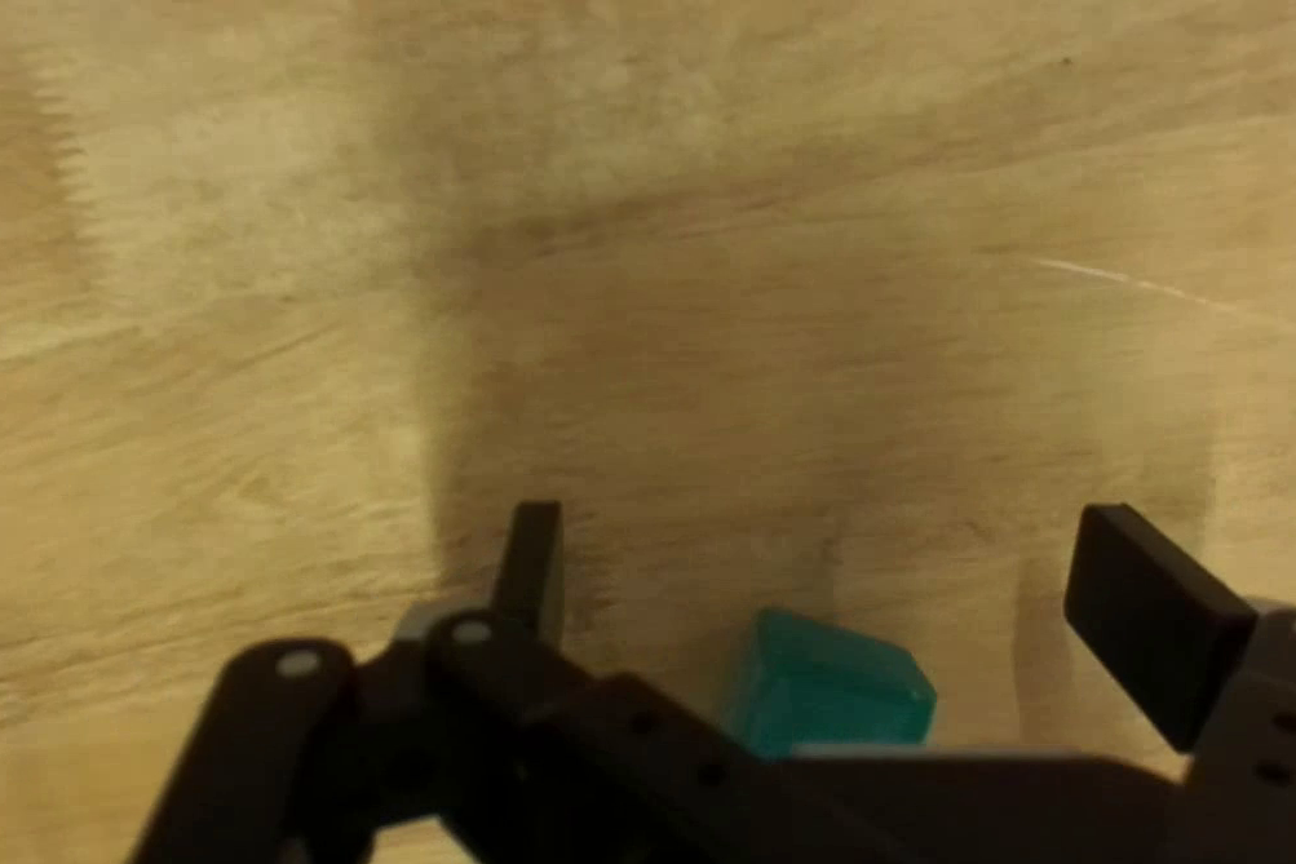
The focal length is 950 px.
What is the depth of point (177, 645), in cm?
20.4
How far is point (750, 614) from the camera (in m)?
0.202
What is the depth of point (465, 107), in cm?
18.3
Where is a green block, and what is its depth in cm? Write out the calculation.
Position in the image: (834, 686)
Endpoints: (739, 672), (926, 732)
Size in pixels = sqrt((926 - 739)**2 + (732 - 672)**2) = 196 px
Actual size ~ 3.8 cm
Distance from the camera = focal length * actual size / size in pixels = 950 * 3.8 / 196 = 18.4 cm
